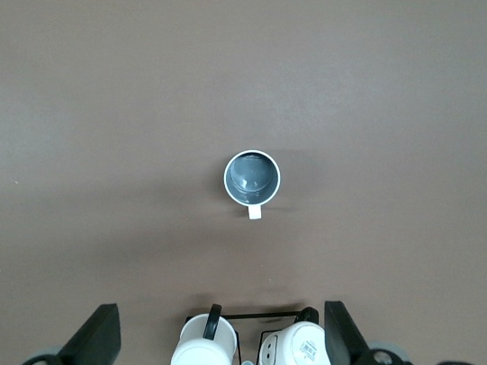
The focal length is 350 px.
The cup located at <202, 360> sits 378mm from the gripper's fingertips.
